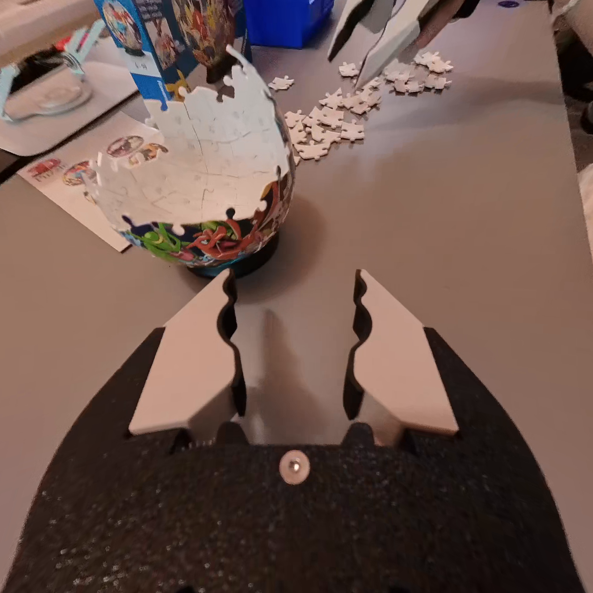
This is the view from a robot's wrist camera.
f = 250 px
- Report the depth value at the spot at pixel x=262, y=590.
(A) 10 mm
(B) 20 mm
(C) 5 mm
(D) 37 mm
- D
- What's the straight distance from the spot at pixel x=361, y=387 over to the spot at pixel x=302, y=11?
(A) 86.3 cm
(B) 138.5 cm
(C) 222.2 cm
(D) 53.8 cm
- D
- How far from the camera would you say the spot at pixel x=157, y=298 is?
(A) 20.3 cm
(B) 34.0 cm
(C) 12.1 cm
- A
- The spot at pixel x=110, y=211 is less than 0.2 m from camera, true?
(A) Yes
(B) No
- A
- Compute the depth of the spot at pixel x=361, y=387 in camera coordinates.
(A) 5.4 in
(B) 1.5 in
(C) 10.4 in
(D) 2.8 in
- D
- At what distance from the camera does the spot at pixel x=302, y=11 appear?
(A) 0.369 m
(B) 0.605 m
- A
